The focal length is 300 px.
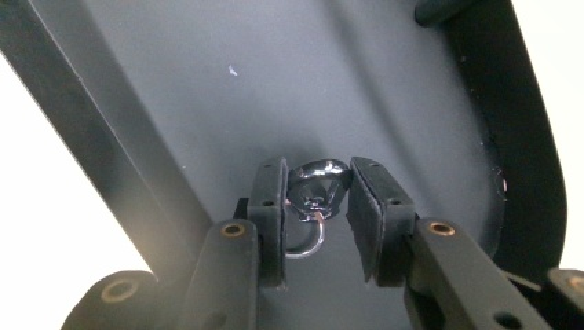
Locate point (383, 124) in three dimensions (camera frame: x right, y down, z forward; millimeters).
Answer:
(42, -18, 136)

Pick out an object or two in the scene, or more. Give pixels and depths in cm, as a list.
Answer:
- small shiny hook (316, 200): 10.5 cm
- tray (227, 103): 12.8 cm

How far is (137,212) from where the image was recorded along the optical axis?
12.2cm

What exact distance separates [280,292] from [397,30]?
0.434ft

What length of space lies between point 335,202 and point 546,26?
0.13 metres

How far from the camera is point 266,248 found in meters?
0.08

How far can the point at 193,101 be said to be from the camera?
0.13 metres

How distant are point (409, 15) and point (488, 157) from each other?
0.08 m

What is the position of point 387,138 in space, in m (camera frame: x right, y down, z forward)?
(0.044, -0.012, 0.138)

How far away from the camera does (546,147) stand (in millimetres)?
115

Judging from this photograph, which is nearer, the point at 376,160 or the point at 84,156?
the point at 84,156

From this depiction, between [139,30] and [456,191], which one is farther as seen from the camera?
[456,191]

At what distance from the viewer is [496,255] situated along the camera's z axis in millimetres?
153

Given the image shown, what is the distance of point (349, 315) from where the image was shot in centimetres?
15.3

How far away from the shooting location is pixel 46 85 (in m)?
0.10

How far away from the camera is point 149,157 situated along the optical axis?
128 mm

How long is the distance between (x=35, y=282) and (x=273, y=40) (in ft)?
0.49
